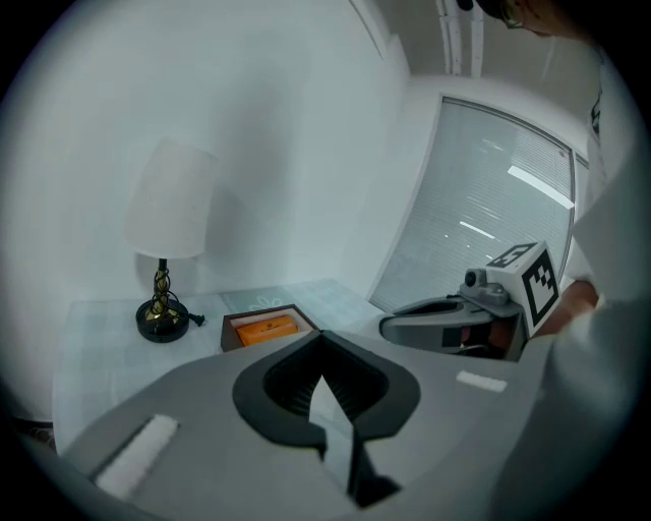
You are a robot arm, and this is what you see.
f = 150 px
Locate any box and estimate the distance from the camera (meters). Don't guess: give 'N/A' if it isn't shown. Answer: (x=267, y=327), 0.308m
